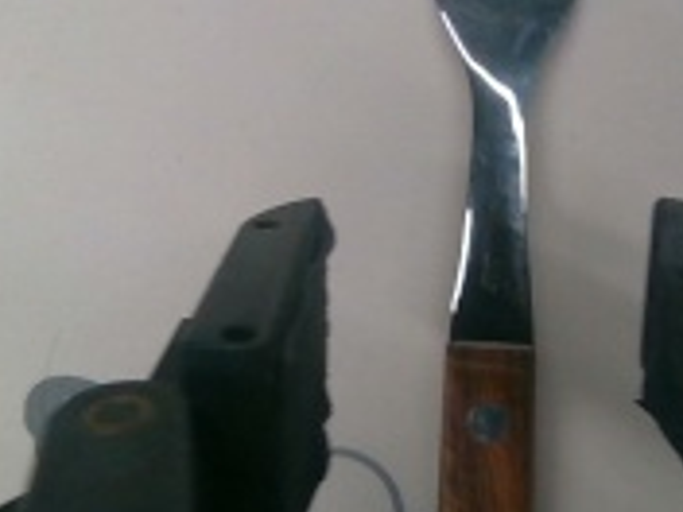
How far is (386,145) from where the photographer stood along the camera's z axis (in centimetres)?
13.6

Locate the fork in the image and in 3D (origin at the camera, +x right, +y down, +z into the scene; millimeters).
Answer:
(494, 114), at (24, -22, 130)

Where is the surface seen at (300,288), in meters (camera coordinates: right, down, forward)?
(-0.004, 0.003, 0.082)

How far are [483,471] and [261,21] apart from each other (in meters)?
0.08

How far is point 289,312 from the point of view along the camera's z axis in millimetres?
77

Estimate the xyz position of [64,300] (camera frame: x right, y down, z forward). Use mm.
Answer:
(-47, 7, 150)

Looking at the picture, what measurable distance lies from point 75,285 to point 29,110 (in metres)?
0.03

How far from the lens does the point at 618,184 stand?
5.02 inches

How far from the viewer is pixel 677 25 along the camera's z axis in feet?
0.41

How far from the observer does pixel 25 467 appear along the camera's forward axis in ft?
0.50

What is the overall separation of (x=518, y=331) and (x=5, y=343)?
8.9 cm

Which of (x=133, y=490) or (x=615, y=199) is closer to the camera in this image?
(x=133, y=490)

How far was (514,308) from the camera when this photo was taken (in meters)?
0.13

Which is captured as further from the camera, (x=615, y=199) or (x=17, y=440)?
(x=17, y=440)

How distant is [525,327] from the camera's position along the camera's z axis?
0.422ft

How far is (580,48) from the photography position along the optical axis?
0.13 metres

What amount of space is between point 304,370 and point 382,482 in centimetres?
6.1

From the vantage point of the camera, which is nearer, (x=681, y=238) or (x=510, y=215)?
(x=681, y=238)
